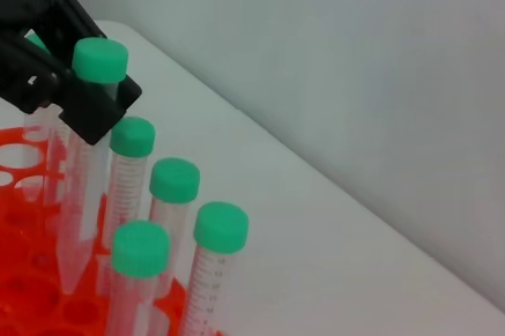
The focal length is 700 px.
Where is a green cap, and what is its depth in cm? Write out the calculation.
Location: (141, 241)
Edge pixels: (140, 221), (140, 278)
Size in the image = 278 - 221 = 57 px
Actual size: about 2.2 cm
Distance from the camera = focal length * actual size / size in the image = 700 * 2.2 / 57 = 27.0 cm
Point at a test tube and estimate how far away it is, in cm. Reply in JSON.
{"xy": [221, 230], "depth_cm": 28.5}
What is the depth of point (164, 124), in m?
0.55
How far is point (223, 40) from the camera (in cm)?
61.4
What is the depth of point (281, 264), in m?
0.42
